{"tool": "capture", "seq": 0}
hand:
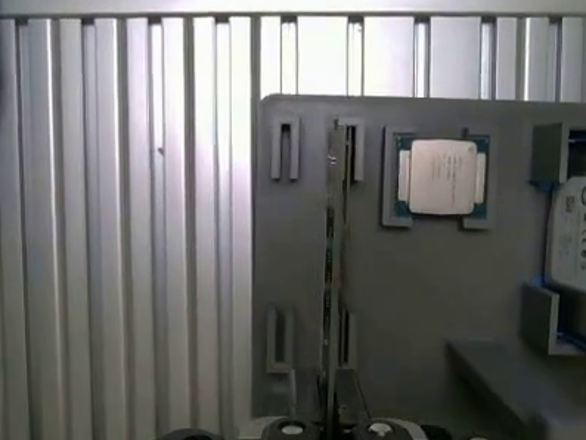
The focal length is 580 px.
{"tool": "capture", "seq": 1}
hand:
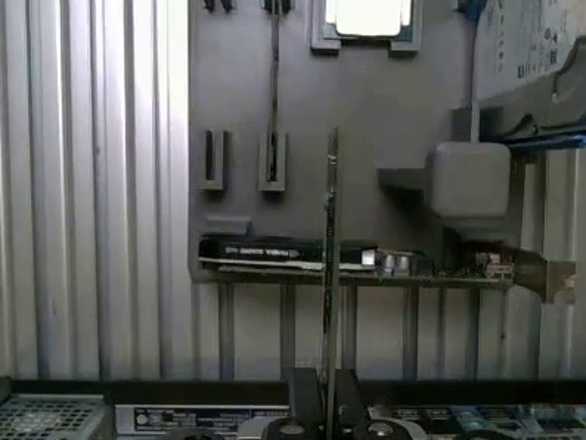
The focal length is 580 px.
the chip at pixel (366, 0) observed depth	33.8 cm.
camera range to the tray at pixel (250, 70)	35.4 cm.
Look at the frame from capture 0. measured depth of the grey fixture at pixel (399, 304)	35.0 cm.
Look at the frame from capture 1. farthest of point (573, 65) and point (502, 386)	Point (502, 386).
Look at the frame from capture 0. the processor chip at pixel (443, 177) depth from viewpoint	33.0 cm.
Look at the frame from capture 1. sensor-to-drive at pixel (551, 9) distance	25.8 cm.
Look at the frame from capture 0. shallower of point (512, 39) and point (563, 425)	Point (563, 425).
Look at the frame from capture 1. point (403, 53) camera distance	35.3 cm.
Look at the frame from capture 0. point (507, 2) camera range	34.5 cm.
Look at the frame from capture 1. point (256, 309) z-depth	37.0 cm.
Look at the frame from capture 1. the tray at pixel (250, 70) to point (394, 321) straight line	18.1 cm.
